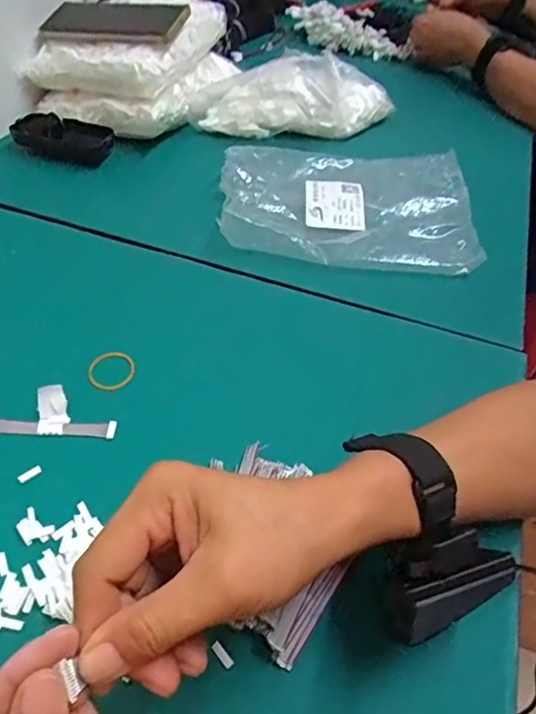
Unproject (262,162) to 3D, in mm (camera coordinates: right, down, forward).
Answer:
(-6, -210, 579)

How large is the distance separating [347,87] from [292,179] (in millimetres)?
220

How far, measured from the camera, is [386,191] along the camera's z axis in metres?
0.587

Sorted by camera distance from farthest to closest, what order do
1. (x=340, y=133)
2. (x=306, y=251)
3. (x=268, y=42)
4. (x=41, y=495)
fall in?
(x=268, y=42)
(x=340, y=133)
(x=306, y=251)
(x=41, y=495)

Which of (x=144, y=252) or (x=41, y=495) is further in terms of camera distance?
(x=144, y=252)

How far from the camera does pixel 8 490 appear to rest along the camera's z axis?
0.333m

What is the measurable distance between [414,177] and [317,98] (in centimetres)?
14.0

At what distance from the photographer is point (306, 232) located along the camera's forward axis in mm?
524

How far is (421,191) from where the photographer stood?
578 mm

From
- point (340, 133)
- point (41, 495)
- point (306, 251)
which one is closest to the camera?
point (41, 495)

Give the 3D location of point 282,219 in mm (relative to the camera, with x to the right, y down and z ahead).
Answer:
(14, -136, 530)

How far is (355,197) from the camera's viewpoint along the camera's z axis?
559 mm

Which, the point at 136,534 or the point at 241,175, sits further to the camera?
the point at 241,175

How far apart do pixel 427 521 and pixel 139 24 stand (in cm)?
65.0

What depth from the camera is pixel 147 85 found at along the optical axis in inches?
23.52

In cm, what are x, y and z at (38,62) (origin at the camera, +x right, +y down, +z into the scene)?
(-27.0, -34.7, 63.0)

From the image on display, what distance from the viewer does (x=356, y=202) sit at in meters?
0.555

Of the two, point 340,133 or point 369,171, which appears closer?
point 369,171

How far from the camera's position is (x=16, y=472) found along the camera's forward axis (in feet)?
1.120

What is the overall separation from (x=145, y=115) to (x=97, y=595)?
54.7 cm

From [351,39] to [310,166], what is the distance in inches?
17.29

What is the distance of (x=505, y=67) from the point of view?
2.585 ft

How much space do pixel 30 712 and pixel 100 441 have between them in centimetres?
20.1
